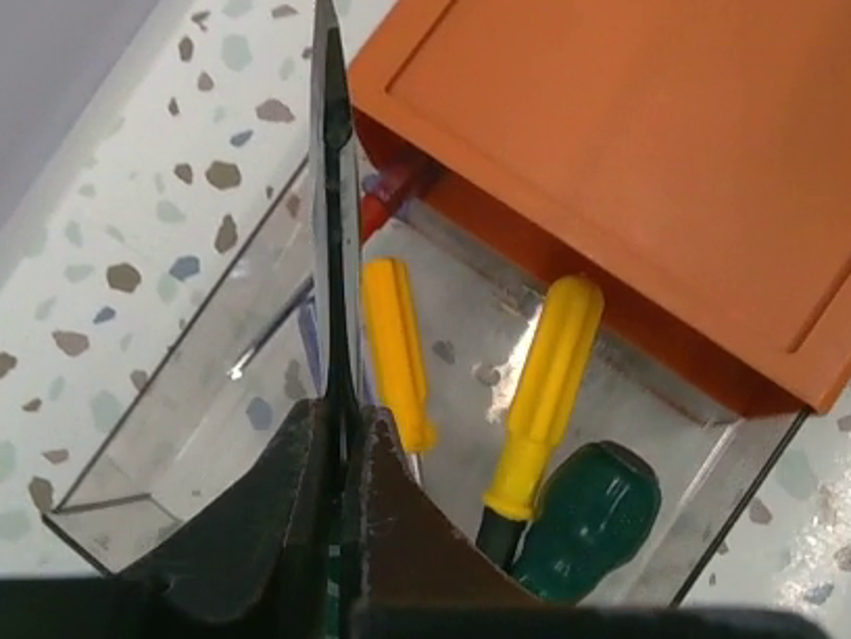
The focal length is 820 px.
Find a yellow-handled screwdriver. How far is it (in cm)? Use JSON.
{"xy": [572, 310], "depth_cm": 26.6}
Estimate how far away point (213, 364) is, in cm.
38.5
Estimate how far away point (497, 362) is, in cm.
36.4
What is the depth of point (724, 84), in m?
0.23
